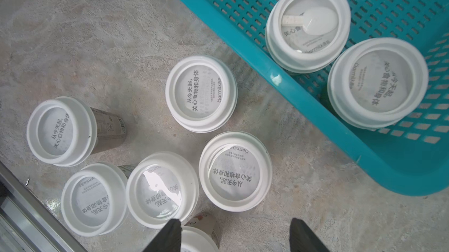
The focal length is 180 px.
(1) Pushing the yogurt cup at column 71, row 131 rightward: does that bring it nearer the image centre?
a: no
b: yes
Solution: b
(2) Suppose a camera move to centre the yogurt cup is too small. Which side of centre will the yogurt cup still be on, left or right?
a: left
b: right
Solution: a
